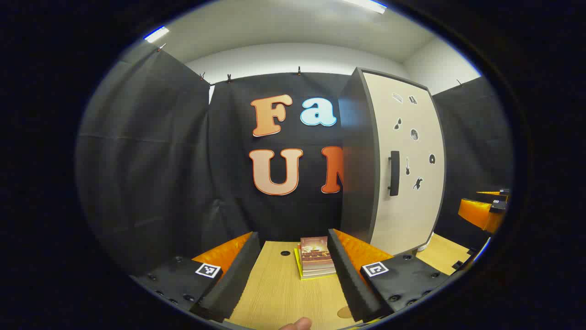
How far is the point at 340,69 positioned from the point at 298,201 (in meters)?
1.23

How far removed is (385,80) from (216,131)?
986 millimetres

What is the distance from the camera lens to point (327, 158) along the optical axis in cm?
84.1

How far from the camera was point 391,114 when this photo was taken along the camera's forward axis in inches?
14.17

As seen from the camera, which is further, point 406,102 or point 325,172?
point 325,172

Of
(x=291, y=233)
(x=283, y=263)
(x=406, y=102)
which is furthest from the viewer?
(x=291, y=233)

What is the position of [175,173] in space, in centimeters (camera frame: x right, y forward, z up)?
(-57.7, 56.0, -3.5)

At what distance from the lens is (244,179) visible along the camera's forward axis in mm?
904

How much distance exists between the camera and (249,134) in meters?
0.90

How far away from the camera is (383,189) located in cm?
37.5

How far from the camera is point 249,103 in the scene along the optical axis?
896mm

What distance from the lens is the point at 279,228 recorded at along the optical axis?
2.920ft

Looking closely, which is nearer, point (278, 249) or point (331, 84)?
point (278, 249)

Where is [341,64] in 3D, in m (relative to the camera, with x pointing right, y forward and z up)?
(0.437, 0.917, 1.016)

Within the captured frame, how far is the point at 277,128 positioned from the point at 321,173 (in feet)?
1.36

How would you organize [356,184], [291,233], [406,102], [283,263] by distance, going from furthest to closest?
[291,233], [283,263], [356,184], [406,102]

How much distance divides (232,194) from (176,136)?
1.746 feet

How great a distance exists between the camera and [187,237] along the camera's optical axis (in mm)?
549

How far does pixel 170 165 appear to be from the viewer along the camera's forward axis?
534mm

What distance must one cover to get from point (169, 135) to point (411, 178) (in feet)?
3.42

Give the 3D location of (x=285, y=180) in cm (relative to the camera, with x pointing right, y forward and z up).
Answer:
(-3.7, 87.5, -8.9)

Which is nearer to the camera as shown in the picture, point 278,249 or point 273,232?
point 278,249

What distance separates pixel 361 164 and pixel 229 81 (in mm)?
1140
